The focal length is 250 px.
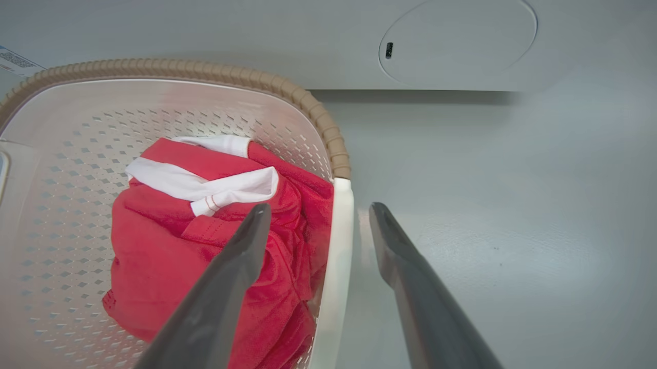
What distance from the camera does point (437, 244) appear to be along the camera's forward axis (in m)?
0.242

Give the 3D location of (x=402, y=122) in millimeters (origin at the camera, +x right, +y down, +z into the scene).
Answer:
(78, -86, 265)

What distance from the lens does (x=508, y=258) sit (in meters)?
0.228

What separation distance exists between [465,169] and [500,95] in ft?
0.281

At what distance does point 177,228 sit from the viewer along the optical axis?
0.174 m

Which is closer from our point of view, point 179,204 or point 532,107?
point 179,204

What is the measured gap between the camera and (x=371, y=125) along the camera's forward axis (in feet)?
0.872

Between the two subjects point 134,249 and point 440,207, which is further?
point 440,207

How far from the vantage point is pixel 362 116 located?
10.47 inches

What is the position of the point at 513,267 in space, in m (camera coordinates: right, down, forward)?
(0.169, 0.059, 0.226)

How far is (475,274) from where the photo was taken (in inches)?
9.10

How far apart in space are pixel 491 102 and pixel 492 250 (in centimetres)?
14.9

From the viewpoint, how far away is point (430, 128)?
26.0 cm

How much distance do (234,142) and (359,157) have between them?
0.418 feet

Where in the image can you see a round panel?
(457, 40)

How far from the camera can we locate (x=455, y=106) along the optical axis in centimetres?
25.9

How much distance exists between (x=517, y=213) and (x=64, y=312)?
1.300 ft
